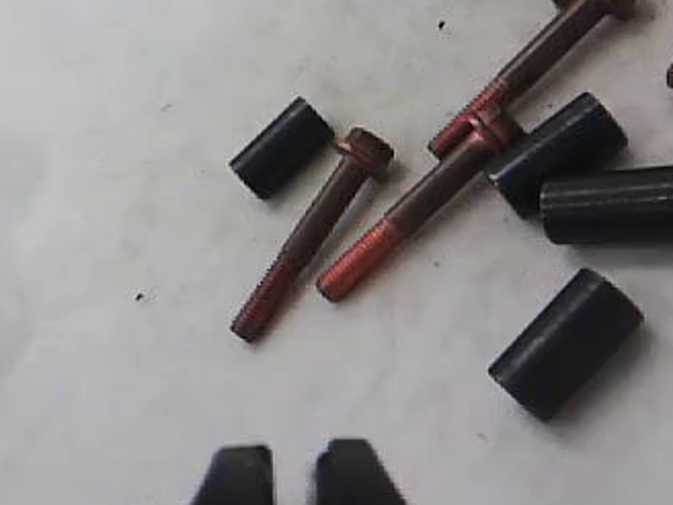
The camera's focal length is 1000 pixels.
Query: Which one is deeper in the image, the surface at [319, 438] or the surface at [557, 397]?
Result: The surface at [319, 438]
Query: which is nearer, the surface at [618, 374] or the surface at [152, 1]
Result: The surface at [618, 374]
Query: What's the as-the-crow-flies distance from the surface at [319, 438] to the surface at [557, 397], in centimeters?
Result: Around 6.8 cm
Query: What is the distance between the camera and the surface at [382, 74], in centimeters?
Result: Around 32.8 cm
Query: If you measured straight from the surface at [618, 374] to the surface at [552, 313] with a ruler, what would you get, in centimeters?
Result: Around 1.9 cm
Query: Please report the distance between the lens and the surface at [458, 503]. Answer in centimeters.
Result: Around 23.8 cm
Query: Tell me the distance from the camera to the surface at [552, 313]. Answer in centimeters.
Result: Around 23.7 cm
Query: dist the surface at [458, 503] to the surface at [152, 1], in centimeters?
Result: Around 28.4 cm
